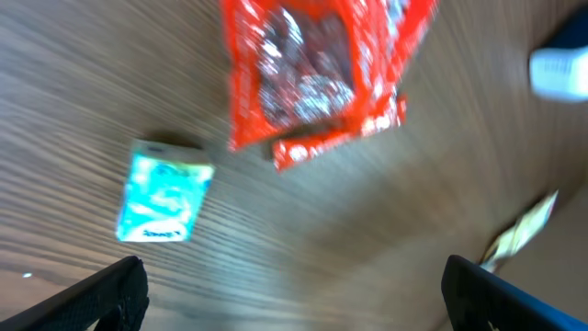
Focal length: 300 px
The distance from the gripper fingertips to the packet at pixel (172, 169) is what, in cm? Leave out the unit.
13.7
